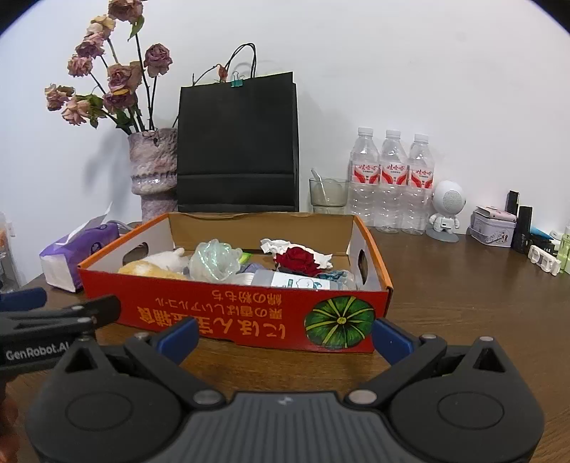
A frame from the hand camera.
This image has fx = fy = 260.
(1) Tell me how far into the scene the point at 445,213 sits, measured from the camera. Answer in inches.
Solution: 20.5
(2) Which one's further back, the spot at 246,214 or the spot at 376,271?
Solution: spot at 246,214
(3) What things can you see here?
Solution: A table, an open cardboard box of mixed items, a vase of dusky pink flowers, a black paper bag, a glass cup, three water bottles, a white round-headed device, a purple and white packet and some small items on the right.
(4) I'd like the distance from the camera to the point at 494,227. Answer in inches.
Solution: 19.1
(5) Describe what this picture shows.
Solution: A black gripper reaches toward a dark wooden table holding an open red and orange cardboard box of assorted items, with a vase of flowers, a black paper bag, water bottles and other small things around it.
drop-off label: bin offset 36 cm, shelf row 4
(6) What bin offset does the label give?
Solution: 36 cm
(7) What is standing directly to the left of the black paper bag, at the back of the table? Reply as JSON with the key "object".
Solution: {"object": "vase of flowers"}
